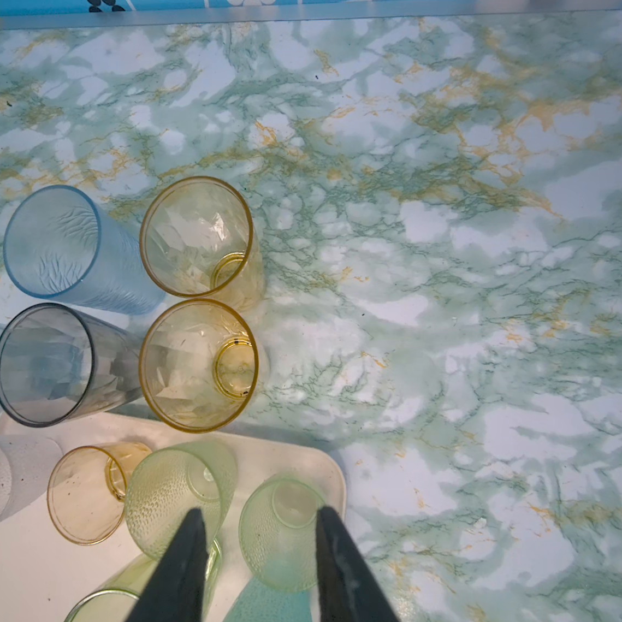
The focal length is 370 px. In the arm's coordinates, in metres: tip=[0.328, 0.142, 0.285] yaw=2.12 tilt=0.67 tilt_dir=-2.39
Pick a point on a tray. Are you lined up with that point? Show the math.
Tray: at (30, 574)
Spot straight below the gripper: (297, 428)
Offset right in the image ≈ -0.283 m
Offset up in the image ≈ -0.142 m
Image right, in the arm's axes = (cos(yaw), sin(yaw)) = (cos(2.12), sin(2.12)) = (-0.522, 0.853)
Image up, in the arm's axes = (-sin(yaw), cos(yaw)) = (-0.853, -0.522)
Move = offset right × image right + offset up × image up = -0.283 × (-0.522, 0.853) + (-0.142) × (-0.853, -0.522) = (0.269, -0.167) m
New position = tip + move = (0.328, 0.142) + (0.269, -0.167) = (0.597, -0.025) m
Distance to move = √(0.269² + (-0.167)²) = 0.317 m
Lined up (within 0.02 m)? 0.317 ≥ 0.02, so no
